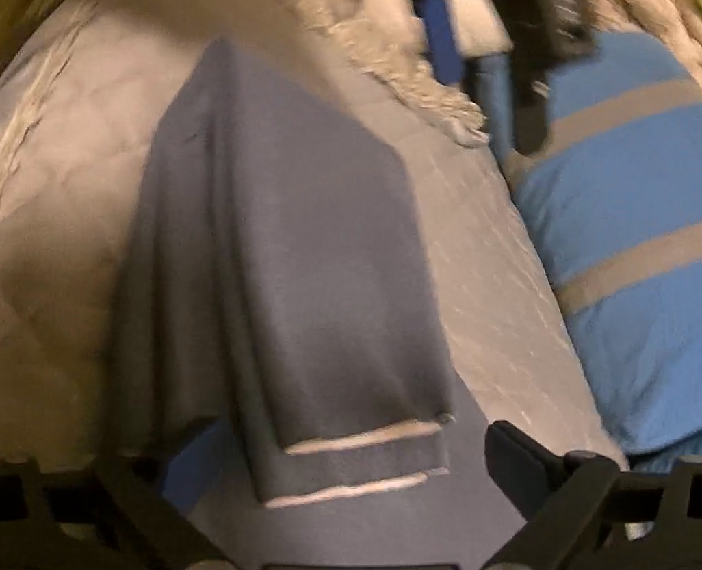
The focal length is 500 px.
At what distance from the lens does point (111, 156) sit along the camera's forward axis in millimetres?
199

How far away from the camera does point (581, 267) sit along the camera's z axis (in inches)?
21.38

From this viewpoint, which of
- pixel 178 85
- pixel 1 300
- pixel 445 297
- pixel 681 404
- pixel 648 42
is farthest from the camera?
pixel 648 42

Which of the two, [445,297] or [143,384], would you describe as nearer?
[143,384]

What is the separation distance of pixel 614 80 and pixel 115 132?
63.0 cm

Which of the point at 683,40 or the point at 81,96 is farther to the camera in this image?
the point at 683,40

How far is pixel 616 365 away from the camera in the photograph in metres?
0.481

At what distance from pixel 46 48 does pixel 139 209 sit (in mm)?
132

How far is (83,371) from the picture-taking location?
5.64 inches

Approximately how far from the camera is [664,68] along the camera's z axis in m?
0.566

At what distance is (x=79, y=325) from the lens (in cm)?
15.0

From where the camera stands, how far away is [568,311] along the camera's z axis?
54.7 cm

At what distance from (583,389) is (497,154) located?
346 millimetres

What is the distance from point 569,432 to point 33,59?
1.505 feet

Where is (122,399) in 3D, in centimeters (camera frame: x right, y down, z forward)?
(-7.0, 3.4, 14.2)

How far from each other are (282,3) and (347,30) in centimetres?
8.2

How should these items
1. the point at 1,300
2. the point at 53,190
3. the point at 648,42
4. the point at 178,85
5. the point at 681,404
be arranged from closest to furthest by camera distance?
the point at 1,300 → the point at 53,190 → the point at 178,85 → the point at 681,404 → the point at 648,42

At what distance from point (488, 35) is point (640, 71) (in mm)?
219

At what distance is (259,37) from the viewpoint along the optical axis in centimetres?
36.7

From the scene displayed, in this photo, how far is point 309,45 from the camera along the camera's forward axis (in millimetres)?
435

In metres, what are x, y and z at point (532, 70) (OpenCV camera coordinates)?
(0.077, -0.093, 0.195)

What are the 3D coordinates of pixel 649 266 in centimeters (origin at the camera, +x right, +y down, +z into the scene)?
(32.9, -2.3, 49.2)

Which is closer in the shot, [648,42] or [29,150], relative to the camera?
[29,150]
